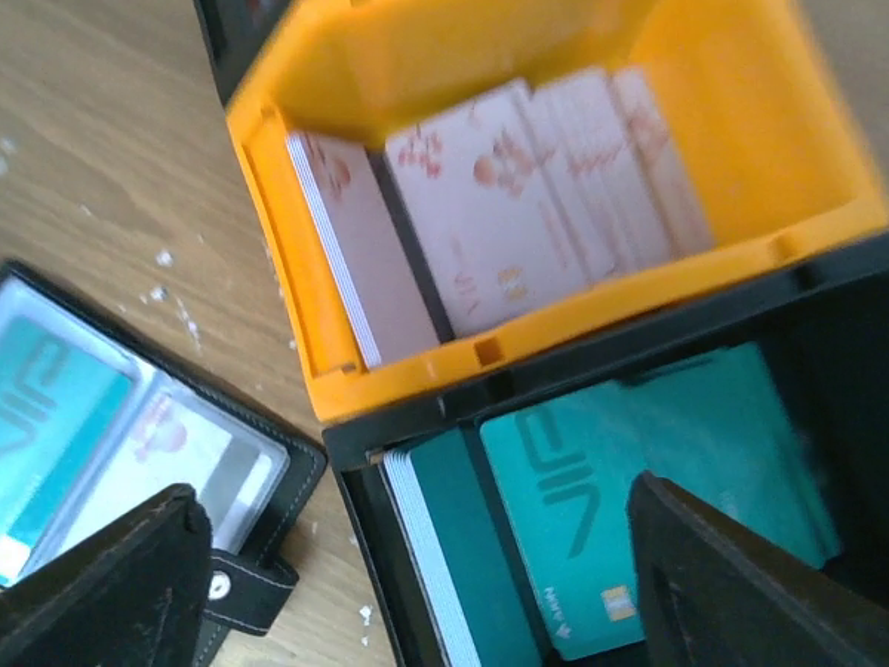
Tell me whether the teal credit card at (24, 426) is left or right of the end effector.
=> Left.
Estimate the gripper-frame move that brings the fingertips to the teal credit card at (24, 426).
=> 0.147 meters left, 0.061 meters down and 0.102 meters forward.
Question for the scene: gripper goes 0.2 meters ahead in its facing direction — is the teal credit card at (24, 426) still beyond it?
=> No.
